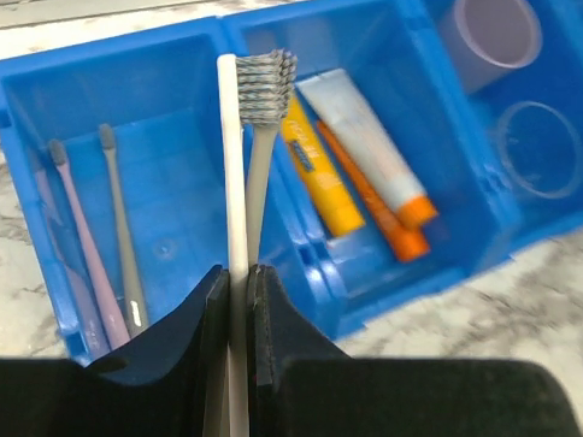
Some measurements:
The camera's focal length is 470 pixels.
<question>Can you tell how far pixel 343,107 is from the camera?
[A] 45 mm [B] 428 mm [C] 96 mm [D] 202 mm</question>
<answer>[B] 428 mm</answer>
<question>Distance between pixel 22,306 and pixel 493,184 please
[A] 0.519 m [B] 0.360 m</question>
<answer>[B] 0.360 m</answer>
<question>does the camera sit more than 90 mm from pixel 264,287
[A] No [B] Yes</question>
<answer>[B] Yes</answer>
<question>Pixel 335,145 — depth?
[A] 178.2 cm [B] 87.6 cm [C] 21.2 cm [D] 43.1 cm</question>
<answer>[D] 43.1 cm</answer>
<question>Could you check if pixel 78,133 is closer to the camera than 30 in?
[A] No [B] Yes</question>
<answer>[B] Yes</answer>
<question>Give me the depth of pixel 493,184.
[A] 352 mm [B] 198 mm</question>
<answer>[A] 352 mm</answer>
